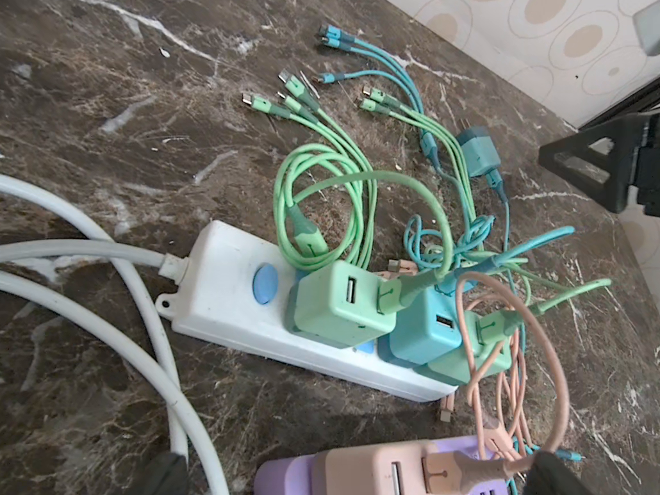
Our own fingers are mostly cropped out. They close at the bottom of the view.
The gripper must shift which way to line up with the white power strip, left or right? Reply in plain English. Going by the photo, left.
how far ahead of the gripper tips is the plug at (x=366, y=481) along its axis
Reply in plain English. That'd be 0.050 m.
Report the distance the white power strip lies ahead of the fingertips along the gripper's heading. Reply in plain English. The white power strip: 0.106 m.
